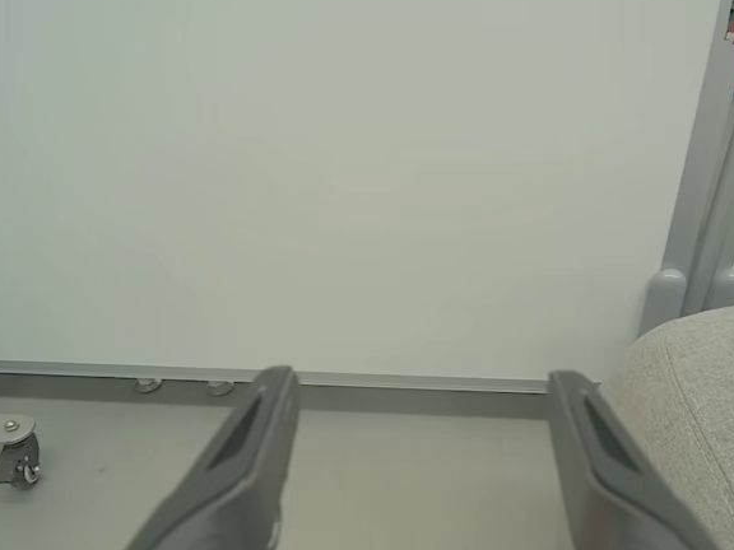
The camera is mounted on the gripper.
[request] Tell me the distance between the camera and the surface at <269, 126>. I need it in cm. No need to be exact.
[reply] 64 cm
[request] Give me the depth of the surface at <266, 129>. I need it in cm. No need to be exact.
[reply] 65 cm
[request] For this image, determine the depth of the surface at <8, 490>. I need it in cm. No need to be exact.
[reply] 73 cm
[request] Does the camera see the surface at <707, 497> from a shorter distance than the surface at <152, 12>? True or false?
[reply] true
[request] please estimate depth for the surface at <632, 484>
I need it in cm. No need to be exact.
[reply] 8 cm
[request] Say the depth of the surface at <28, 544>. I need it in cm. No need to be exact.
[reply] 66 cm
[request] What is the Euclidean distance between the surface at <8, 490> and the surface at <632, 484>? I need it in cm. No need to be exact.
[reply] 83 cm
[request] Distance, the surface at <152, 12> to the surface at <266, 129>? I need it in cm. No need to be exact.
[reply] 14 cm
